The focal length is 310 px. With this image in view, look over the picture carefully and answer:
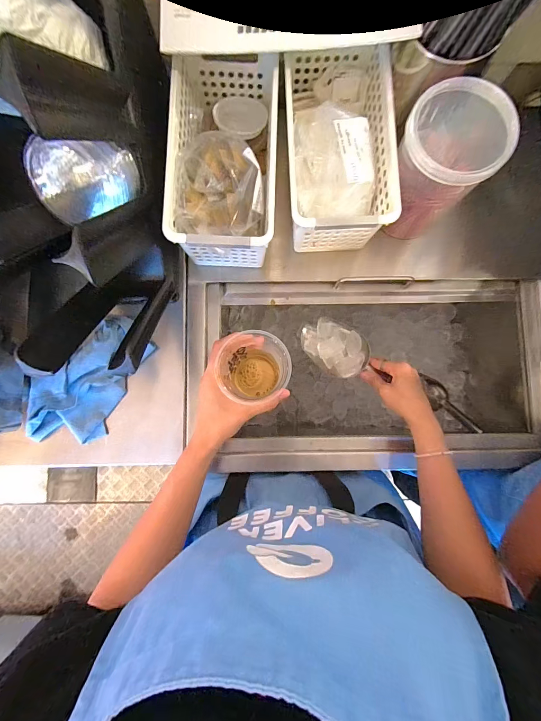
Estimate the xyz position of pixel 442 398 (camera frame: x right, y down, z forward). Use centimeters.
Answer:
(36.0, 7.9, 64.8)

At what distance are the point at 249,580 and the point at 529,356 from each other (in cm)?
55.4

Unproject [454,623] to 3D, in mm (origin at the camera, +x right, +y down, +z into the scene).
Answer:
(117, 167, 196)

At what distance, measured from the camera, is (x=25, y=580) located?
3.915ft

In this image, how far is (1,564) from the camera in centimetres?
120.2

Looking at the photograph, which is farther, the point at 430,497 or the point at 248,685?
the point at 430,497

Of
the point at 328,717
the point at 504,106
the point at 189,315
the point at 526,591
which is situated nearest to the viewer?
the point at 328,717

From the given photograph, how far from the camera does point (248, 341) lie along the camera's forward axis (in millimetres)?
410

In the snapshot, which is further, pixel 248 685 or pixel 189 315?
pixel 189 315

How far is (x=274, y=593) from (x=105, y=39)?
49.6cm

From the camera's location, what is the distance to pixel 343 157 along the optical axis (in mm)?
369

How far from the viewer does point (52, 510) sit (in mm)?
1247

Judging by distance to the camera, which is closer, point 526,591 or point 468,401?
point 526,591

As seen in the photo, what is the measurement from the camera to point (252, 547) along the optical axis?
0.787ft

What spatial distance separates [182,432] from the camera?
0.476 m

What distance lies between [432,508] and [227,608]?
32.3 centimetres

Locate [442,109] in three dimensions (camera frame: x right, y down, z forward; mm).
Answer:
(233, -339, 418)

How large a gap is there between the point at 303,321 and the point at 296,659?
0.674 m

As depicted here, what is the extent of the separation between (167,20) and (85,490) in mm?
1437

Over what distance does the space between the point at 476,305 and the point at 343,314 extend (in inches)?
11.26

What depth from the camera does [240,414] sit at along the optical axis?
38.5 cm

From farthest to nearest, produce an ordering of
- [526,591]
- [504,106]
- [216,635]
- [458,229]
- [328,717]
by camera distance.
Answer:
1. [458,229]
2. [504,106]
3. [526,591]
4. [216,635]
5. [328,717]

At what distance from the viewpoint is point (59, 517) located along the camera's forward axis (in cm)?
124.7
